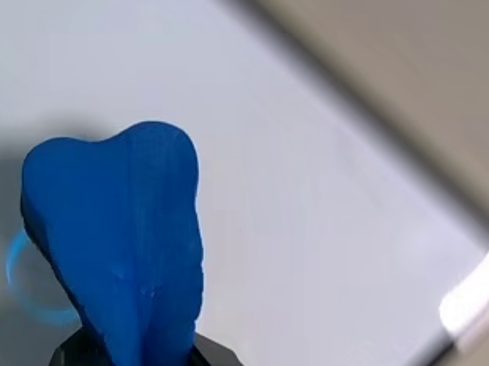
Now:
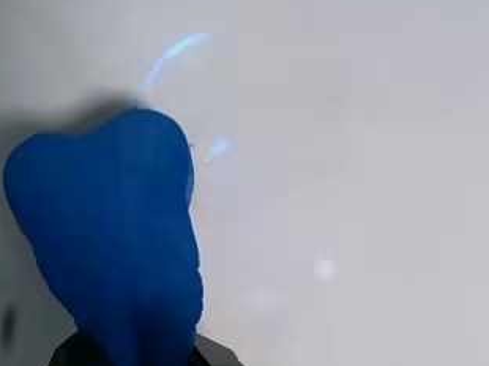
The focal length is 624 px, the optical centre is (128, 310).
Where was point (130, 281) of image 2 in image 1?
moved
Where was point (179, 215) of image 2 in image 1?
on the gripper
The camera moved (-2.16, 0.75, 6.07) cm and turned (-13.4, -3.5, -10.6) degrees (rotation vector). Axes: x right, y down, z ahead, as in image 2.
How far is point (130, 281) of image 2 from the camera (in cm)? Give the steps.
Match in image 1: it moved, so can't triangulate
Estimated depth ≈ 10.9 cm
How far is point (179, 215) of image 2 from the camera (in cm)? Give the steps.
Match in image 1: it moves with the camera, so can't triangulate
Estimated depth ≈ 11.5 cm
